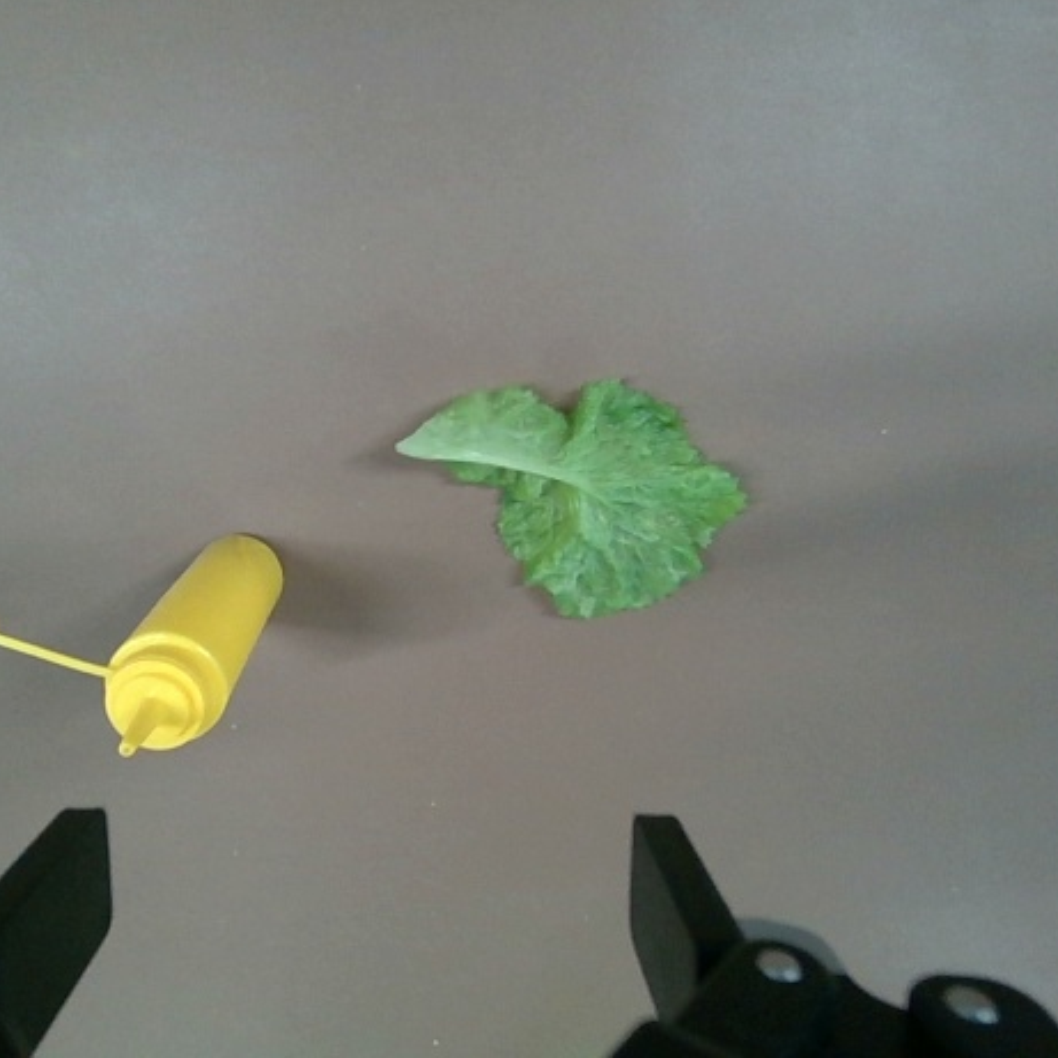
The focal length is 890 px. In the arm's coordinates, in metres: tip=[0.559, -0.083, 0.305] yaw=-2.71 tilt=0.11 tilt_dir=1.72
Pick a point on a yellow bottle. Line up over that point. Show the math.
Yellow bottle: pixel (173, 673)
Going straight down, the gripper lands at: (429, 494)
Gap right in the picture ≈ -0.093 m
Gap up in the picture ≈ -0.039 m
Picture right, in the arm's axes = (cos(yaw), sin(yaw)) = (cos(-2.71), sin(-2.71)) = (-0.908, -0.418)
Picture up, in the arm's axes = (-sin(yaw), cos(yaw)) = (0.418, -0.908)
Move = gap right · picture right + gap up · picture up = -0.093 · (-0.908, -0.418) + (-0.039) · (0.418, -0.908) = (0.068, 0.074) m
Goal = tip + move = (0.559, -0.083) + (0.068, 0.074) = (0.627, -0.009) m
Distance to move = √(0.068² + 0.074²) = 0.100 m
Lined up to begin with (within 0.02 m)? 0.100 ≥ 0.02, so no
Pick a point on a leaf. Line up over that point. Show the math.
Leaf: pixel (611, 512)
Going straight down, the gripper lands at: (429, 494)
Gap right in the picture ≈ 0.092 m
Gap up in the picture ≈ -0.007 m
Picture right, in the arm's axes = (cos(yaw), sin(yaw)) = (cos(-2.71), sin(-2.71)) = (-0.908, -0.418)
Picture up, in the arm's axes = (-sin(yaw), cos(yaw)) = (0.418, -0.908)
Move = gap right · picture right + gap up · picture up = 0.092 · (-0.908, -0.418) + (-0.007) · (0.418, -0.908) = (-0.086, -0.032) m
Goal = tip + move = (0.559, -0.083) + (-0.086, -0.032) = (0.473, -0.115) m
Distance to move = √((-0.086)² + (-0.032)²) = 0.092 m
Lined up to begin with (within 0.02 m)? 0.092 ≥ 0.02, so no
